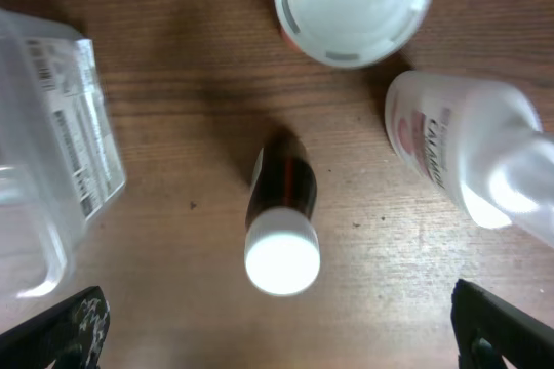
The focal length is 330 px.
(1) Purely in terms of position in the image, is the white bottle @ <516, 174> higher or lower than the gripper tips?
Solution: higher
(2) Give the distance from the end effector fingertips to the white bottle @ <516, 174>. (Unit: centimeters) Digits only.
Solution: 9.1
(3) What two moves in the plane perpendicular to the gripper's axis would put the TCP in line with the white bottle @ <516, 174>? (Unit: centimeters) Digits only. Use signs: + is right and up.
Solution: [8.1, 2.9]
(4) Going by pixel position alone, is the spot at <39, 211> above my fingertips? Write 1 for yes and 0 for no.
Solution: 1
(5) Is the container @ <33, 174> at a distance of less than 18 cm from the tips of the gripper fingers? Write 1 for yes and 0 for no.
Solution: 1
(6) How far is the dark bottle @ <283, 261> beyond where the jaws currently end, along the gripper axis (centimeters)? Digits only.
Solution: 3.0
